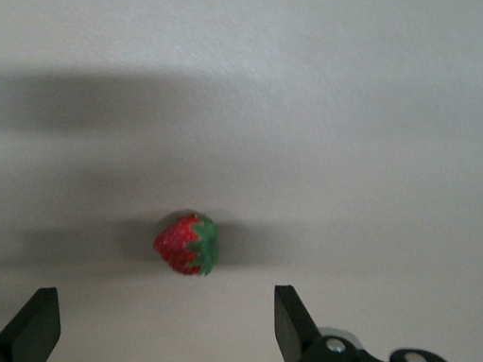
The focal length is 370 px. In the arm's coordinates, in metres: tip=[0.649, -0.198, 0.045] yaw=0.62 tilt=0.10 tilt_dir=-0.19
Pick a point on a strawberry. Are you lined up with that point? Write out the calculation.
Strawberry: pixel (187, 245)
Where the gripper would land: (166, 260)
Gap right in the picture ≈ 0.011 m
Gap up in the picture ≈ 0.009 m
Picture right, in the arm's axes = (cos(yaw), sin(yaw)) = (cos(0.62), sin(0.62)) = (0.814, 0.581)
Picture up, in the arm's axes = (-sin(yaw), cos(yaw)) = (-0.581, 0.814)
Move = gap right × picture right + gap up × picture up = 0.011 × (0.814, 0.581) + 0.009 × (-0.581, 0.814) = (0.004, 0.014) m
Goal = tip + move = (0.649, -0.198) + (0.004, 0.014) = (0.653, -0.184) m
Length of the move = √(0.004² + 0.014²) = 0.015 m
Lined up (within 0.02 m)? 0.015 < 0.02, so yes
